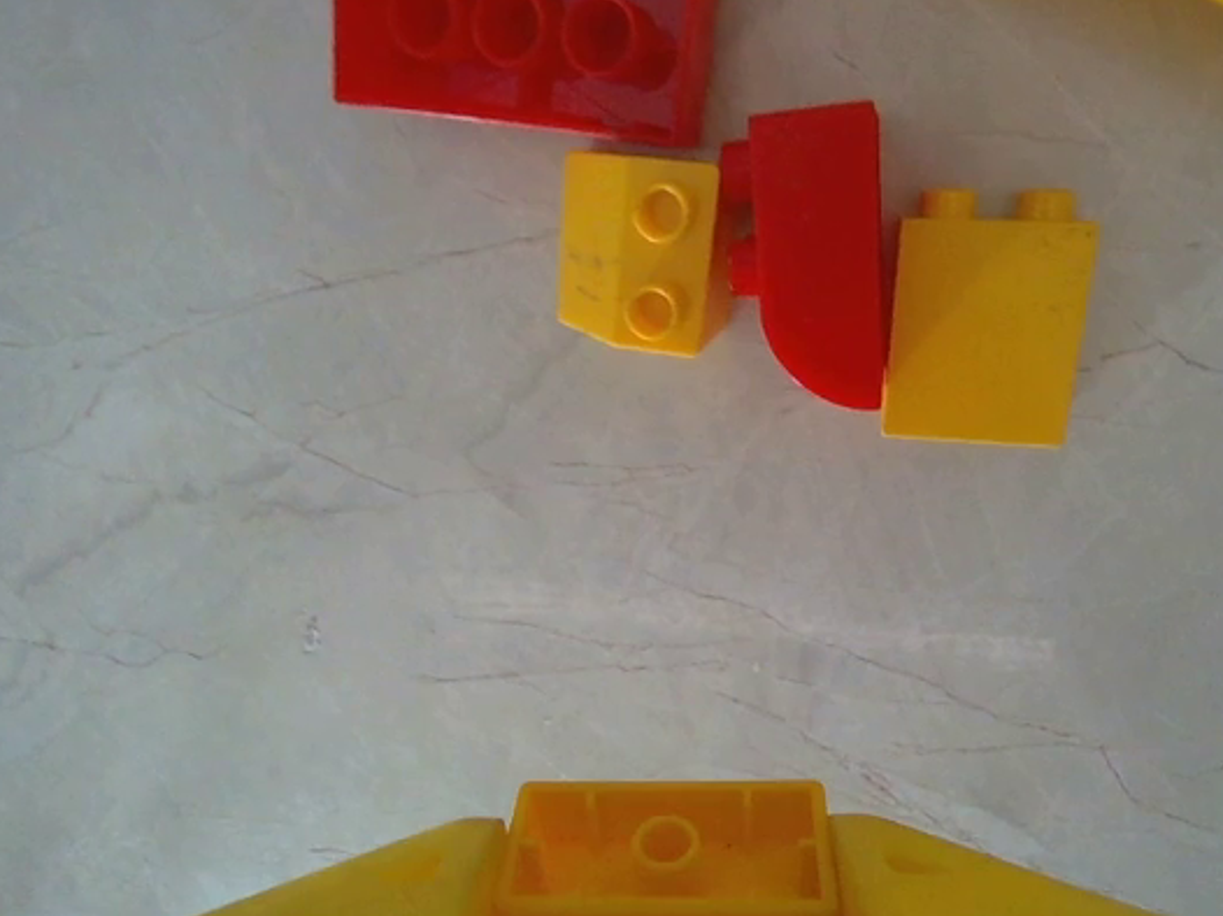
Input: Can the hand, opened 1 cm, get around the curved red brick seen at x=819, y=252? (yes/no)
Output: No
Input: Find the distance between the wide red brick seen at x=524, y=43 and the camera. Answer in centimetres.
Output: 15.4 cm
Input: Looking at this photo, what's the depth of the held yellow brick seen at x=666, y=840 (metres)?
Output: 0.094 m
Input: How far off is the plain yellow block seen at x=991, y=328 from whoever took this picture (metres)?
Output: 0.156 m
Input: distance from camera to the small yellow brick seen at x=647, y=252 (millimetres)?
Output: 153 mm
